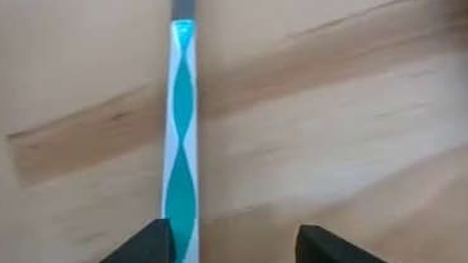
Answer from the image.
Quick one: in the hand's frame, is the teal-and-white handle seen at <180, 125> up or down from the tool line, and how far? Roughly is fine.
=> up: 3 cm
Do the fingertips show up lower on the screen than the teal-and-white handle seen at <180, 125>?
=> yes
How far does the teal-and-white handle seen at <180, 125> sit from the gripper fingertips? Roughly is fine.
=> 3 cm
